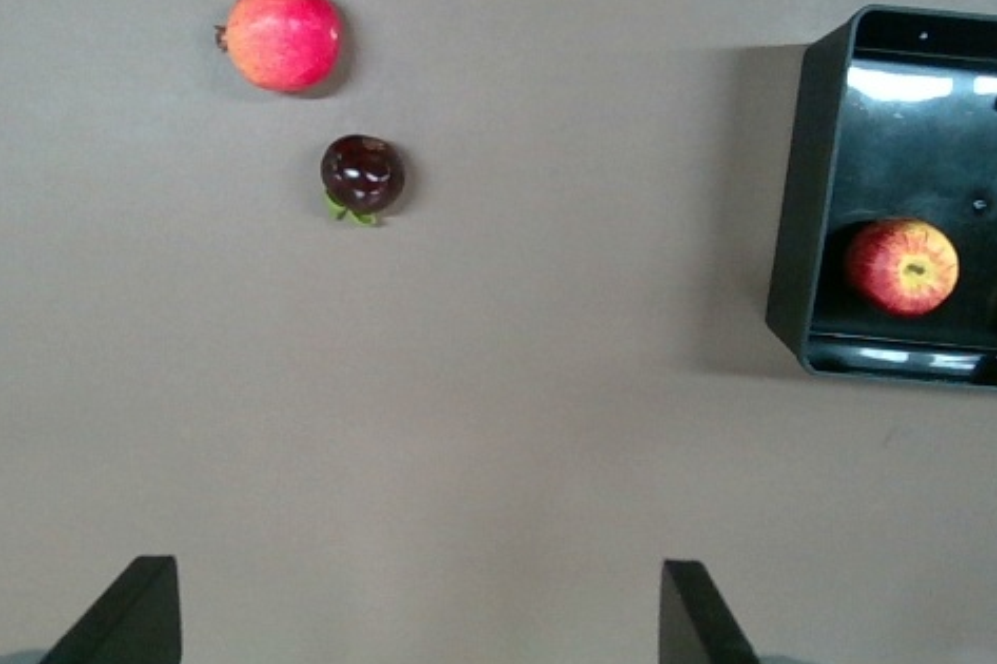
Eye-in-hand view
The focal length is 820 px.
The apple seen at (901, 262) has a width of 75 mm.
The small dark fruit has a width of 57 mm.
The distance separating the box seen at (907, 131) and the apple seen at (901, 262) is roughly 118 mm.
